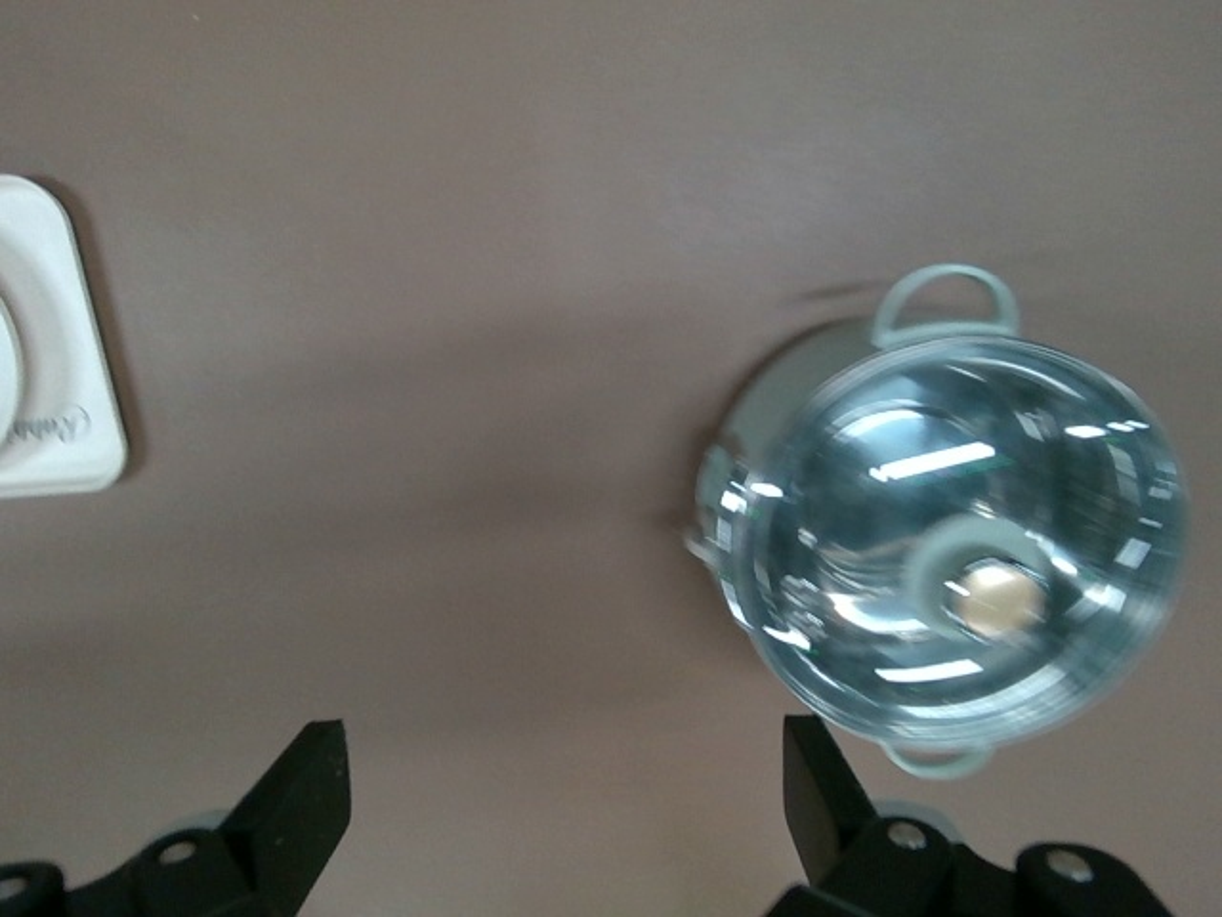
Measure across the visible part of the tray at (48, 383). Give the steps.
Actual span ≈ 21.1 cm
Edges: (63, 207), (63, 493)
Span in pixels = 493 − 207 = 286 px
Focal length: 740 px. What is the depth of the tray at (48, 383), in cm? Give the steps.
Depth = focal length × actual span ÷ span in pixels = 740 × 21.1 ÷ 286 = 54.6 cm
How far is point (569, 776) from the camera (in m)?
0.611
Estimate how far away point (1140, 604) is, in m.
0.423
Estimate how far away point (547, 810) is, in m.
0.620
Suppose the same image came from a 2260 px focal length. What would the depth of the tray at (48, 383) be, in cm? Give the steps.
Depth = focal length × actual span ÷ span in pixels = 2260 × 21.1 ÷ 286 = 166.7 cm
